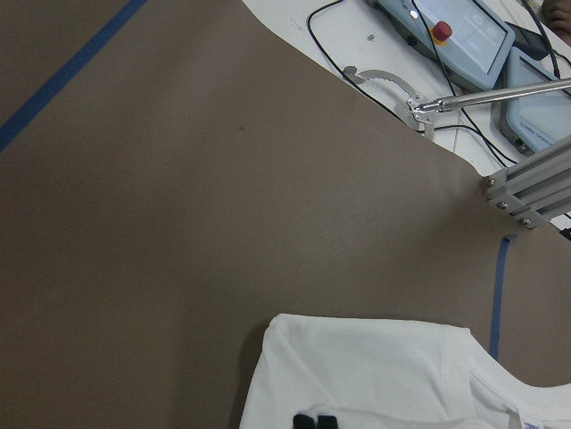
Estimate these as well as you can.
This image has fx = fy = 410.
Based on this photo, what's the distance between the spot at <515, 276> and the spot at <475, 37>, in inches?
approx. 19.3 inches
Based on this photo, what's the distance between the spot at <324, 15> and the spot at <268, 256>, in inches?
approx. 17.7 inches
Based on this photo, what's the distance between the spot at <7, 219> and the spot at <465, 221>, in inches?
approx. 14.6 inches
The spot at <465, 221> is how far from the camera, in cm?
approx. 40.2 centimeters
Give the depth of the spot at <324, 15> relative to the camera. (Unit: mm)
approx. 602 millimeters
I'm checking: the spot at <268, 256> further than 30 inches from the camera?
nope
